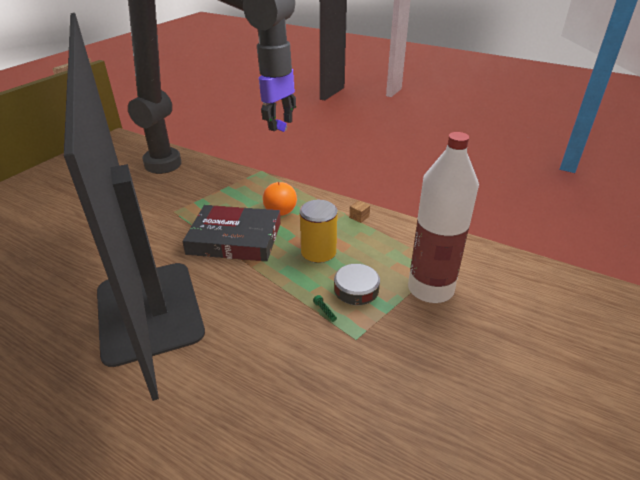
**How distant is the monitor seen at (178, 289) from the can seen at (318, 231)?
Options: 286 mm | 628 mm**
286 mm

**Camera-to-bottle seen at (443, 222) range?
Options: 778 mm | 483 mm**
778 mm

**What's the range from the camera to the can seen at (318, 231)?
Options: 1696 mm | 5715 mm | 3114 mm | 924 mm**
924 mm

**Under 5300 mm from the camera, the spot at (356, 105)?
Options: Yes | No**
Yes

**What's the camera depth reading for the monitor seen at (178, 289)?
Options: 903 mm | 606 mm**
903 mm

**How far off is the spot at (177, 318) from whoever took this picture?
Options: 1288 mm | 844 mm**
844 mm

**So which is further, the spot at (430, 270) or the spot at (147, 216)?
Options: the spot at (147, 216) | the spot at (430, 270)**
the spot at (147, 216)

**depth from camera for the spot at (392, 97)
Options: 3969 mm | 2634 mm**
3969 mm

